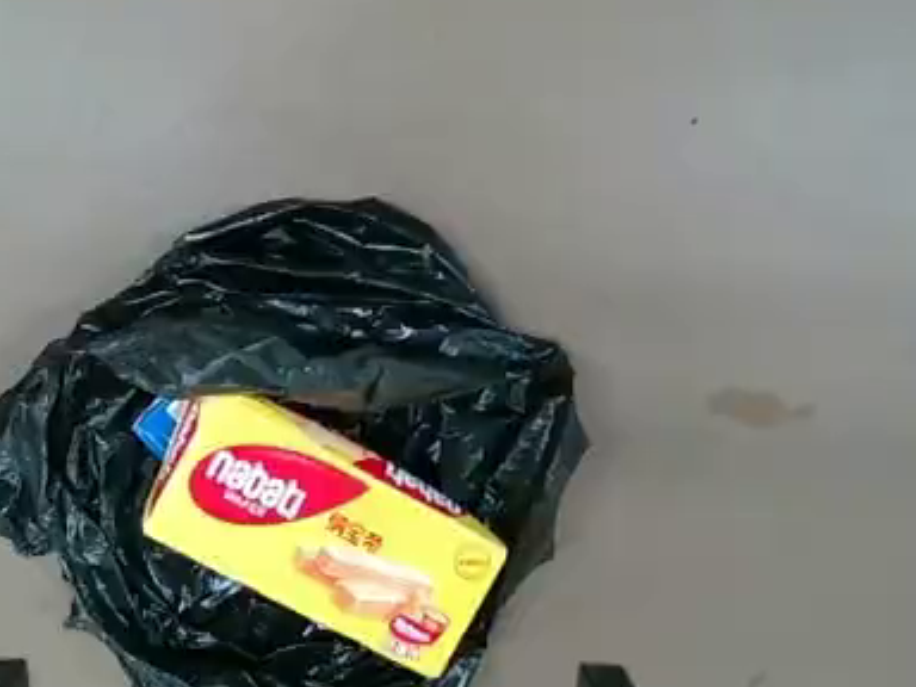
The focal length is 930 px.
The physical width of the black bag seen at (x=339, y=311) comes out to 33 centimeters.
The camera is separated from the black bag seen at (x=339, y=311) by 57 centimeters.
